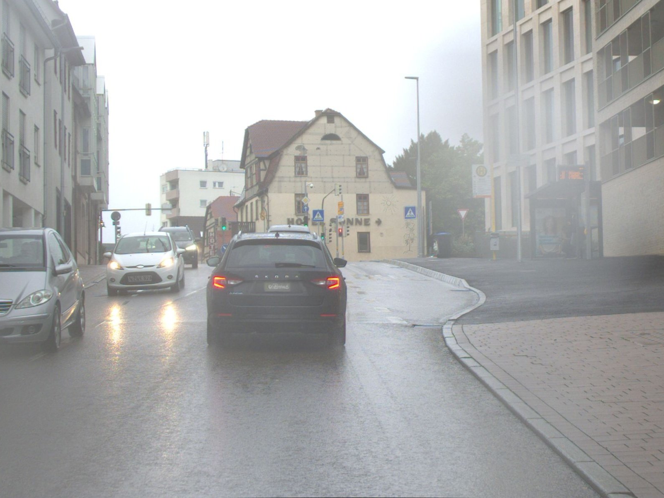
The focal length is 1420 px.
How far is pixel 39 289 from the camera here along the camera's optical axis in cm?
1819

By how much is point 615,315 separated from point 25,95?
82.2 ft

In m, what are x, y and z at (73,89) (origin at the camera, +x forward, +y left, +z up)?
(54.25, 9.86, 6.02)

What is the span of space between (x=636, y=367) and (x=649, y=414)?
368 cm

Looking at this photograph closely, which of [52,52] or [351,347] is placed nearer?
[351,347]

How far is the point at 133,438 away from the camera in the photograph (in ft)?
34.1

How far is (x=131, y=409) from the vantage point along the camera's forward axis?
471 inches

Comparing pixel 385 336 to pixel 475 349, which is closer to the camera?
pixel 475 349

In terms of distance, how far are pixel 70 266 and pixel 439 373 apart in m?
6.05

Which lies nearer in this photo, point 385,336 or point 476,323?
point 385,336

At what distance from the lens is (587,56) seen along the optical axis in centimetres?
7281

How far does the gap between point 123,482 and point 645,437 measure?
12.5 feet

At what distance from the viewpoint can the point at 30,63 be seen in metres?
43.6

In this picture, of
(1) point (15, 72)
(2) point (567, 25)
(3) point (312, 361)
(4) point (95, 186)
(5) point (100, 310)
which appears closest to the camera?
(3) point (312, 361)

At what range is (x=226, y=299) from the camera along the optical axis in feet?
55.8

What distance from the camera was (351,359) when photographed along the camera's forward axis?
53.1 feet

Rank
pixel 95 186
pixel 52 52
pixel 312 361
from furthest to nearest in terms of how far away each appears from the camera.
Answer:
pixel 95 186, pixel 52 52, pixel 312 361

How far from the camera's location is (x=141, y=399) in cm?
1268

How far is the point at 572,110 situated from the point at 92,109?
26153 millimetres

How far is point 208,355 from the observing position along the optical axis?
16.8m

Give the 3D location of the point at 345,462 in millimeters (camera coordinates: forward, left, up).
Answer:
(9351, -91, -1393)

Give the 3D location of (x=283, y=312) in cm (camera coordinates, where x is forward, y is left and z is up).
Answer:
(1698, 58, -75)

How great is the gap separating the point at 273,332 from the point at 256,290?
550 mm
